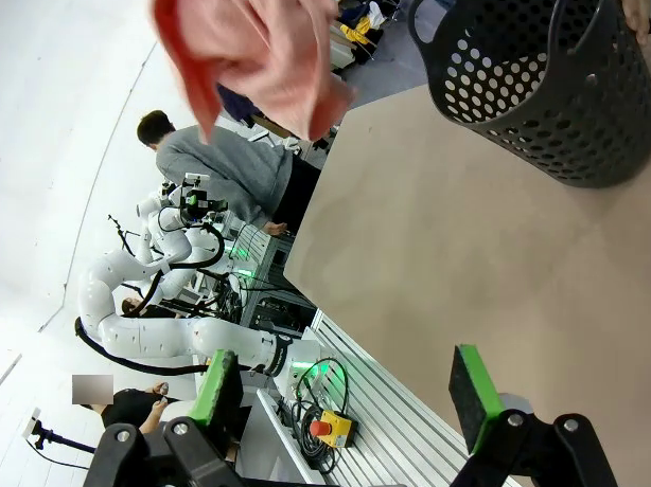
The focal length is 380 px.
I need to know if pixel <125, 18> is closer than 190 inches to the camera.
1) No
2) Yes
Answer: 2) Yes
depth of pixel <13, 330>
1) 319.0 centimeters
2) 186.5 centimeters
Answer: 1) 319.0 centimeters
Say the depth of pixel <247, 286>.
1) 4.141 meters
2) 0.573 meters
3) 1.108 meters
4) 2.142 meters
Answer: 4) 2.142 meters
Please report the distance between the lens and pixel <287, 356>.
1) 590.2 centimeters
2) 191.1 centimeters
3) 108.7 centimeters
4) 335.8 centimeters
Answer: 3) 108.7 centimeters
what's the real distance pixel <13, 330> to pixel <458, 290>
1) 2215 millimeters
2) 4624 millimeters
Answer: 2) 4624 millimeters
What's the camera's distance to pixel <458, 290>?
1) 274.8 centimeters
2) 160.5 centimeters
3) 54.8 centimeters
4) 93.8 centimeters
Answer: 3) 54.8 centimeters
